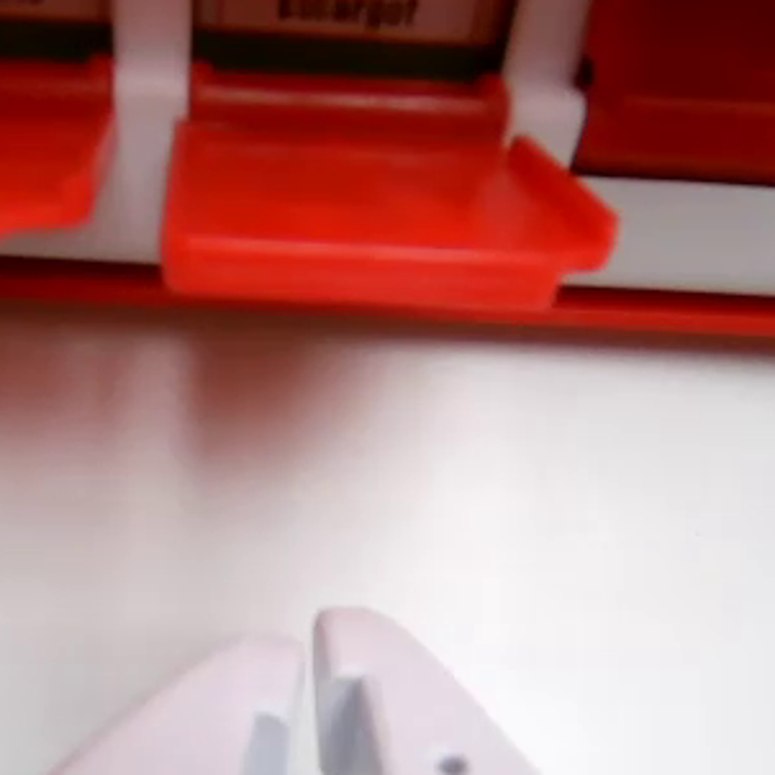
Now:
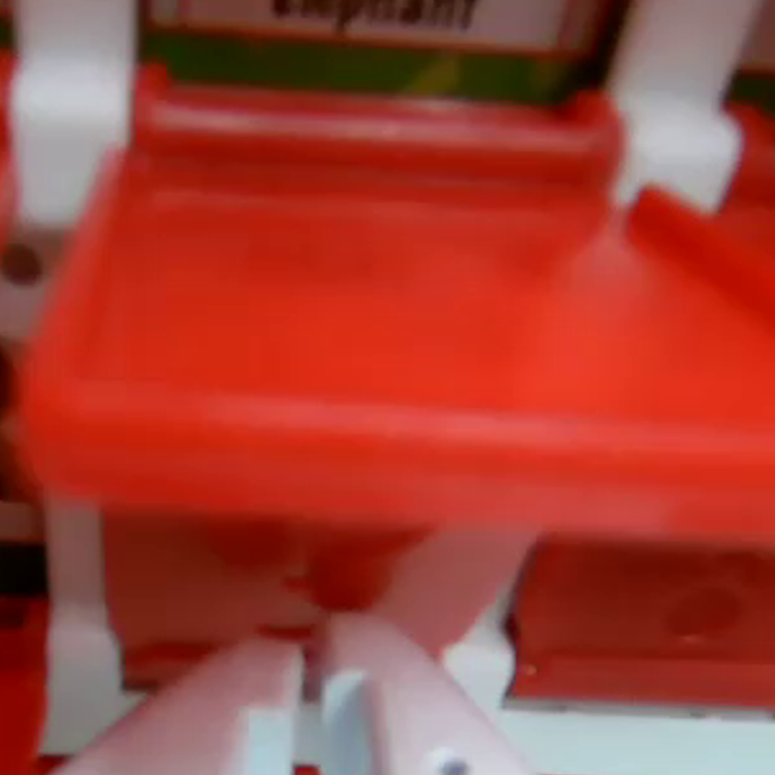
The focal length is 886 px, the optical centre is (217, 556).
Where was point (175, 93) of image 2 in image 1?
moved
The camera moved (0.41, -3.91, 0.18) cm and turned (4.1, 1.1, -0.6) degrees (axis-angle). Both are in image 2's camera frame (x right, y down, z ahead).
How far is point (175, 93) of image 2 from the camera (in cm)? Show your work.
Same point in image 1: it moved, so can't triangulate
Depth by eye ≈ 4.8 cm
